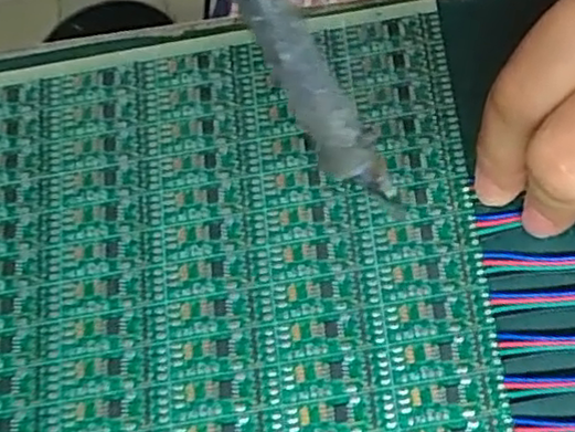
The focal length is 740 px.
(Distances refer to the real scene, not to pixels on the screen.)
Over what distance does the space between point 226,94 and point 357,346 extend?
0.094 metres

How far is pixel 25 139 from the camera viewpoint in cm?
26.5

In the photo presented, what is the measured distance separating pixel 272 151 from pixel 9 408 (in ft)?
0.349

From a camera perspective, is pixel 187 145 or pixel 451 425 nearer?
pixel 451 425

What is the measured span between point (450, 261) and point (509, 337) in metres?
0.028

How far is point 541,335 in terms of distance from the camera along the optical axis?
20.9 cm

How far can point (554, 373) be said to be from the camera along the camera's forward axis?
0.205m

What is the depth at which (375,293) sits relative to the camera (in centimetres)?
22.2

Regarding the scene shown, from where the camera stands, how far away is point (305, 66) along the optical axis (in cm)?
18.0

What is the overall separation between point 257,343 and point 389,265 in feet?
0.147

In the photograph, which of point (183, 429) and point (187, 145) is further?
point (187, 145)

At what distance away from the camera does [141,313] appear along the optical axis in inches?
9.38

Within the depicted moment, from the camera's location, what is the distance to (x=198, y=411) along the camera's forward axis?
22.6 cm

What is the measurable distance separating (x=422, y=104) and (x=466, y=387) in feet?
0.293

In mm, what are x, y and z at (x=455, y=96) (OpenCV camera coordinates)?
(55, -39, 233)

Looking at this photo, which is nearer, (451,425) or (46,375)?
(451,425)

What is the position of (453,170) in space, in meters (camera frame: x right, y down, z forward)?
(0.052, -0.014, 0.226)

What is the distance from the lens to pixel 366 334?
22.0 centimetres

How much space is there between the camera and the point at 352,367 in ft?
0.717

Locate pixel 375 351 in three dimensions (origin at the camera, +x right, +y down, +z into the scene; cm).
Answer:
(2.7, 4.0, 21.8)

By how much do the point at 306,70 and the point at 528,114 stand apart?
0.055 m
